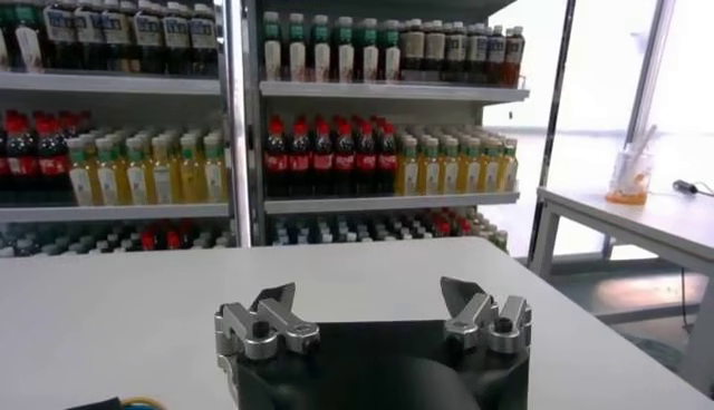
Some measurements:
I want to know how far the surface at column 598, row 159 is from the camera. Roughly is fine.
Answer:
Roughly 83 in from the viewpoint.
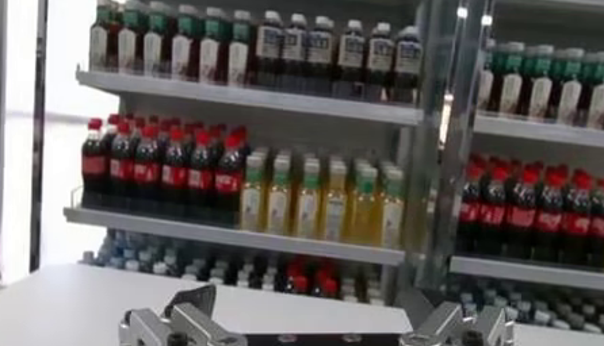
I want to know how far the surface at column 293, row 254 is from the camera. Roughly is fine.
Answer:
Roughly 52 in from the viewpoint.
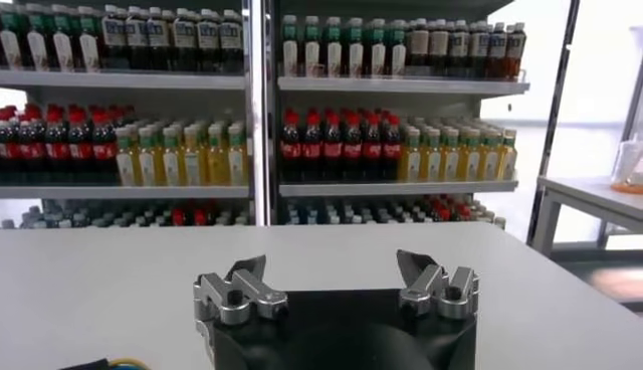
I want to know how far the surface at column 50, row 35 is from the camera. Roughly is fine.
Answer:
Roughly 40 in from the viewpoint.
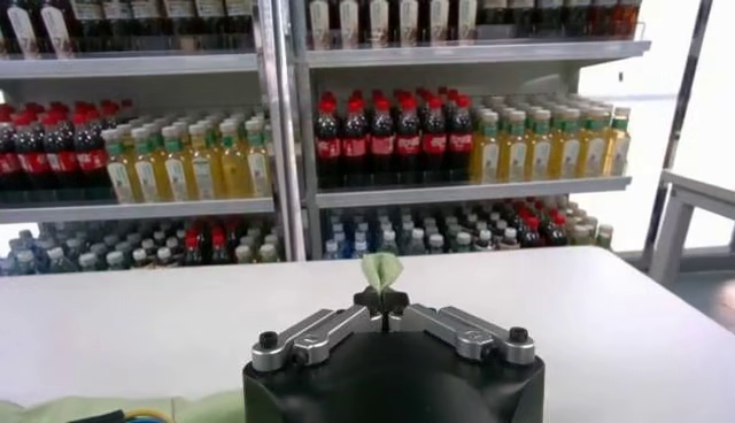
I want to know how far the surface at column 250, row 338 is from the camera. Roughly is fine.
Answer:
Roughly 14 in from the viewpoint.
